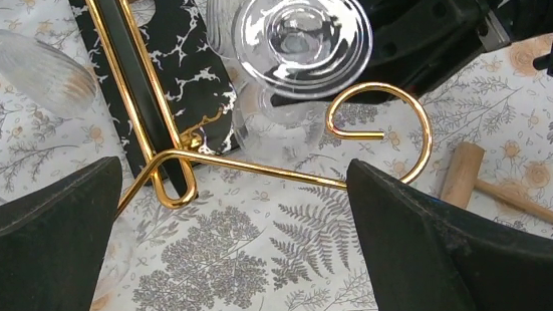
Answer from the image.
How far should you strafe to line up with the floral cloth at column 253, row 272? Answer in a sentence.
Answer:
The TCP must translate sideways to align with the floral cloth at column 253, row 272, by 0.7 inches right.
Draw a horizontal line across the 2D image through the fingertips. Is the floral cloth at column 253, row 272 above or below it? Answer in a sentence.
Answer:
The floral cloth at column 253, row 272 appears below the fingertips in the 2D image.
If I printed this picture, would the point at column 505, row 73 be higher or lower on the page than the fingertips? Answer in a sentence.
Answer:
In the picture, the point at column 505, row 73 appears higher than the fingertips.
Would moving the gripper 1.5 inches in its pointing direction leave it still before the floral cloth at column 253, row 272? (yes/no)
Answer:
Yes.
